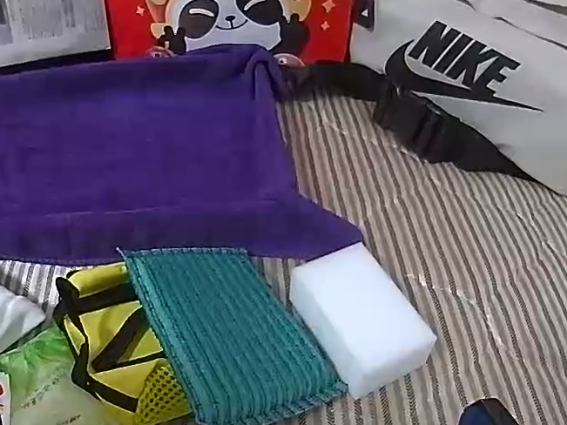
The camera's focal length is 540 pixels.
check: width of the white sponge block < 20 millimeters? Nope.
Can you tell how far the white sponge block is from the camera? Somewhere near 293 millimeters.
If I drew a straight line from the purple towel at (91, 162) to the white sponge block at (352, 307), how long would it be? I'd say 247 millimeters.
